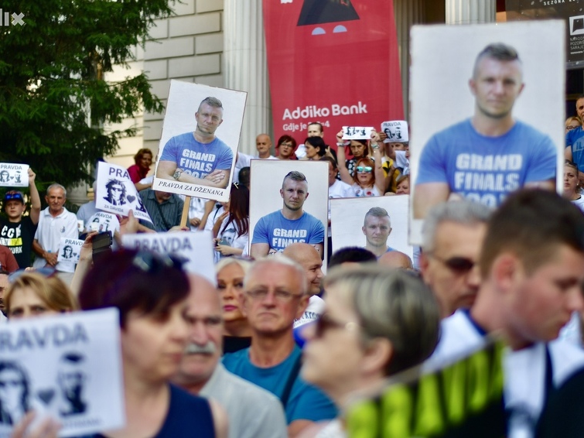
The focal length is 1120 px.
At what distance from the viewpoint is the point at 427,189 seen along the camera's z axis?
456 cm

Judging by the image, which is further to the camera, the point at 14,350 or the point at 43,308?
the point at 43,308

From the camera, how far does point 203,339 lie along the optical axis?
3516 millimetres

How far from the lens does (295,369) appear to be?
433 cm

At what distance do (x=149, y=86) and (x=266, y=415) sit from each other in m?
16.3

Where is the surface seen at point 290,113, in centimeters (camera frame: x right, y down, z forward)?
(-2, -150, 1590)

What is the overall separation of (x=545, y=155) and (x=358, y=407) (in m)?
3.09

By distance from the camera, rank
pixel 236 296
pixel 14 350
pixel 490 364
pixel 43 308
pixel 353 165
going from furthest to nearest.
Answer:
pixel 353 165 > pixel 236 296 > pixel 43 308 > pixel 14 350 > pixel 490 364

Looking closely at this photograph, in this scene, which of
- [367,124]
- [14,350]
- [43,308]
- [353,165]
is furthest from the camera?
[367,124]

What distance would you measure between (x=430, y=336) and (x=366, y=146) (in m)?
10.6

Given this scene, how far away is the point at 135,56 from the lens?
2258 cm

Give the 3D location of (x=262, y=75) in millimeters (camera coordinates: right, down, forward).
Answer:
(-486, -2374, 18490)

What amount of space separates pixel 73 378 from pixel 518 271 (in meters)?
1.17

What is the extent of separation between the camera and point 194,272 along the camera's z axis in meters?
4.30

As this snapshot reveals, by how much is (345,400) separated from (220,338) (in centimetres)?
106

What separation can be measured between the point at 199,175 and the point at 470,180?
16.3 feet

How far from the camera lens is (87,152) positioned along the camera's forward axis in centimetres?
1941

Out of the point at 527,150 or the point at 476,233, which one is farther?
the point at 527,150

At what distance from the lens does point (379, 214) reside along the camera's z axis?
923cm

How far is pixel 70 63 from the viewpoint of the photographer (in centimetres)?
1871

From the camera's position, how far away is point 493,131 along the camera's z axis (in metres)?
4.62

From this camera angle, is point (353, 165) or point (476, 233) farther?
point (353, 165)

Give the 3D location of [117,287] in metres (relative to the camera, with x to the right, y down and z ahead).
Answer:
(-0.50, 0.19, 3.18)
